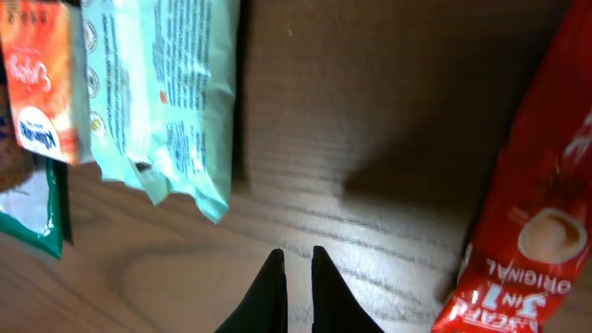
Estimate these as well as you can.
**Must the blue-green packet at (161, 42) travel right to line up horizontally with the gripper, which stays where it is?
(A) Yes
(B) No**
A

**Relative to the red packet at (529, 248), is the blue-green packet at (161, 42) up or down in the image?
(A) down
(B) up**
B

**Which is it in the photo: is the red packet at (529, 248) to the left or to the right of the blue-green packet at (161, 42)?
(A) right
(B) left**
A

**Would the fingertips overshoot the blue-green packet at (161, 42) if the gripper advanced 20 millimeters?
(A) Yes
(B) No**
B

